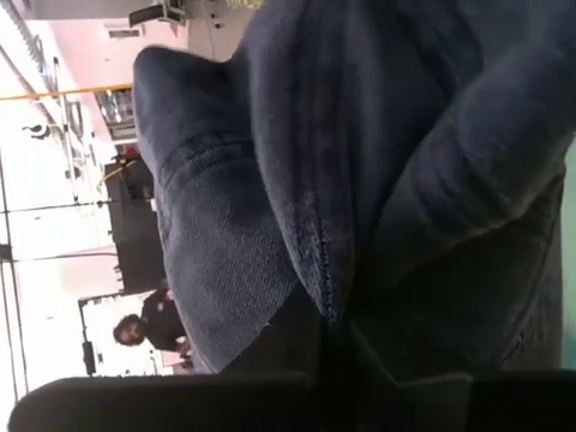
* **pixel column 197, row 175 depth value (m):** 0.114
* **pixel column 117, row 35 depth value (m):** 5.288
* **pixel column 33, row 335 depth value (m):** 3.285
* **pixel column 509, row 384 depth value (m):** 0.034
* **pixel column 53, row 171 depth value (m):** 3.725
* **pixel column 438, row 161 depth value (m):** 0.092
